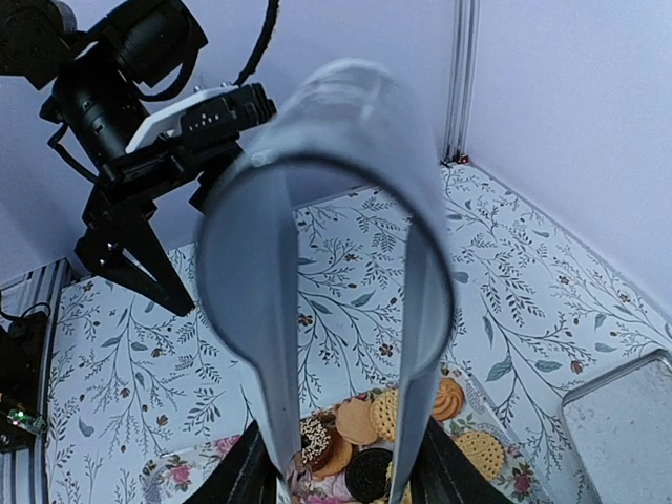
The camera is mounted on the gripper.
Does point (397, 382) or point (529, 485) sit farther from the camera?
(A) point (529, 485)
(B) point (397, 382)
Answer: (B) point (397, 382)
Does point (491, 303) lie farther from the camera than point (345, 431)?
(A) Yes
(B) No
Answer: (A) Yes
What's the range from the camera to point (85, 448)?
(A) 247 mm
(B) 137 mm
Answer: (A) 247 mm
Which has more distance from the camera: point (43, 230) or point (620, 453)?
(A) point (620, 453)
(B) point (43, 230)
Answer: (B) point (43, 230)
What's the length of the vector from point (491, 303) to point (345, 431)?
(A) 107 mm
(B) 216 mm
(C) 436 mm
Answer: (B) 216 mm
